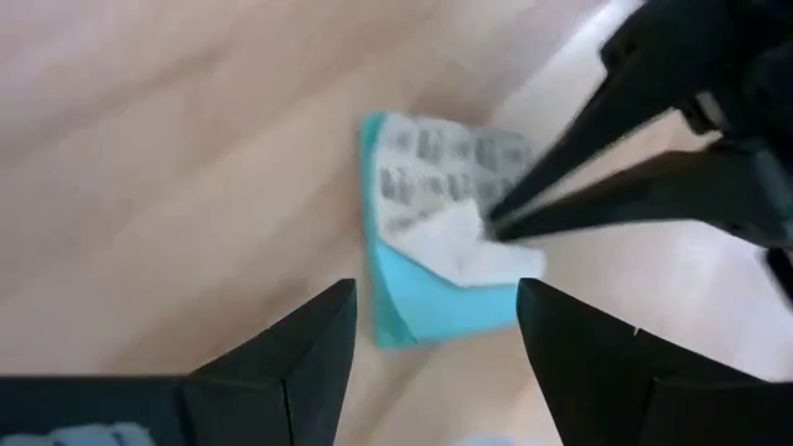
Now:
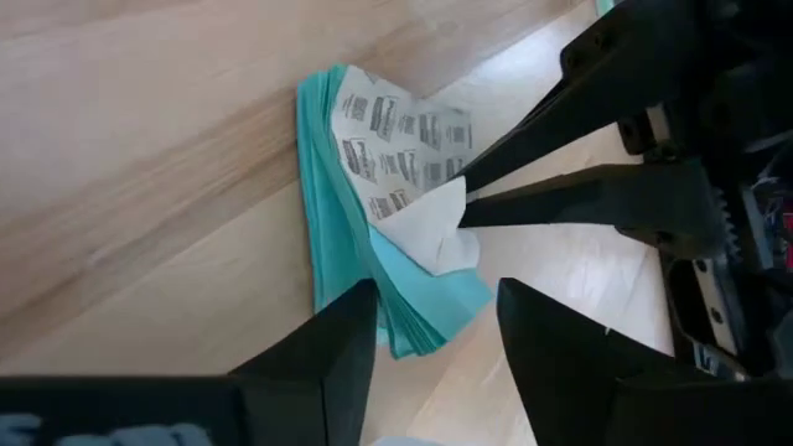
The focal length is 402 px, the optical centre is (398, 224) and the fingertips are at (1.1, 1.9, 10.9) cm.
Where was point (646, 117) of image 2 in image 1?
[698, 102]
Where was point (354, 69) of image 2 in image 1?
[395, 116]
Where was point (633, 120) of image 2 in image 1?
[690, 105]
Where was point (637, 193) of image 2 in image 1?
[690, 185]
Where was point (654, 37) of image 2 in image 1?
[677, 36]
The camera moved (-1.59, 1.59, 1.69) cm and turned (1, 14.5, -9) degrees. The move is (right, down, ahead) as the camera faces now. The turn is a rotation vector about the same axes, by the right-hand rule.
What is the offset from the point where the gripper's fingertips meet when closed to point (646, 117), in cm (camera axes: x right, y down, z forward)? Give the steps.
Match in image 1: (698, 102)
Lens distortion: small
Without the rotation = (698, 102) rotated by (-1, -14.5, 9) degrees = (574, 160)
Disparity in x = 574 - 646 = -72 px
Pixels from centre = 574 - 398 = 176 px
Depth = (focal length × move right - pixels from centre × move ahead) / disparity = (402 × (-1.59) - 176 × 1.69) / (-72) = (-639.18 - 297.44) / (-72) = -936.62 / (-72) = 13.0 cm
Right of the camera = (x - centre x) × depth / focal length = (646 - 398) × 13.0 / 402 = 8.0 cm
Down from the camera = (y - centre y) × depth / focal length = (117 - 224) × 13.0 / 402 = -3.5 cm
Offset = (right, down, depth) - fingertips = (8.0, -3.5, 13.0) - (1.1, 1.9, 10.9) = (6.9, -5.4, 2.1) cm
Is that point where the fingertips would close? no
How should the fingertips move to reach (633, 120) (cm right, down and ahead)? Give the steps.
Match in image 1: (690, 105)
Lens distortion: small
Without the rotation = (690, 105) rotated by (-1, -14.5, 9) degrees = (568, 161)
Disparity in x = 568 - 633 = -65 px
Pixels from centre = 568 - 398 = 170 px
Depth = (focal length × move right - pixels from centre × move ahead) / disparity = (402 × (-1.59) - 170 × 1.69) / (-65) = (-639.18 - 287.3) / (-65) = -926.48 / (-65) = 14.3 cm
Right of the camera = (x - centre x) × depth / focal length = (633 - 398) × 14.3 / 402 = 8.4 cm
Down from the camera = (y - centre y) × depth / focal length = (120 - 224) × 14.3 / 402 = -3.7 cm
Offset = (right, down, depth) - fingertips = (8.4, -3.7, 14.3) - (1.1, 1.9, 10.9) = (7.3, -5.6, 3.4) cm
Is that point where the fingertips would close? no
